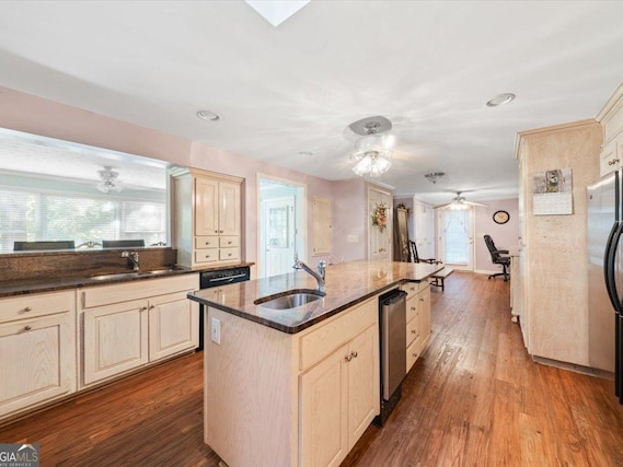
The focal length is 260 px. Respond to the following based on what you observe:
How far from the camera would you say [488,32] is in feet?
4.25

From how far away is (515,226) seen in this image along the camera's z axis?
7227 mm

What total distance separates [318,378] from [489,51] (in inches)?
78.2

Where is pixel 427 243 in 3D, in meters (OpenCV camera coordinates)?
(3.78, 0.33, 8.23)

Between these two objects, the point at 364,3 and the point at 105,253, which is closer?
the point at 364,3

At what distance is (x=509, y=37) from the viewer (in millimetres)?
1326

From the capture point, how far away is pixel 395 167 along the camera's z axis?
13.0 ft

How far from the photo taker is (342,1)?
3.80 ft

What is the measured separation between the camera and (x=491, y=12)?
1180mm

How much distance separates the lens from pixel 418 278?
2.21m

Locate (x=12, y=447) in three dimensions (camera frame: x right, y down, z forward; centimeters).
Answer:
(-181, 131, 164)

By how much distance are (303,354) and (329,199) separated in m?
4.01

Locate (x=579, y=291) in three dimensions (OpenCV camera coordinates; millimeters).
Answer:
(2484, 538, 2302)

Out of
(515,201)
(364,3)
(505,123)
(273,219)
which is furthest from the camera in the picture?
(515,201)

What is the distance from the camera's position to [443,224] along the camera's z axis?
8497mm

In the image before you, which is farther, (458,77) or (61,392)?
(61,392)

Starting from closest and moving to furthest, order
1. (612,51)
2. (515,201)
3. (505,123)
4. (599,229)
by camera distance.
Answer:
(612,51) → (599,229) → (505,123) → (515,201)

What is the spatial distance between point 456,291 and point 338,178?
11.3 ft

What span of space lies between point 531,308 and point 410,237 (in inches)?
191

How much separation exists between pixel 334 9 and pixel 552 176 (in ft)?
8.46

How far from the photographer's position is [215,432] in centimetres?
150

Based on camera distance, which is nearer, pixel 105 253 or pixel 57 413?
pixel 57 413

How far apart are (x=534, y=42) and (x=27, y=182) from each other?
24.4 feet
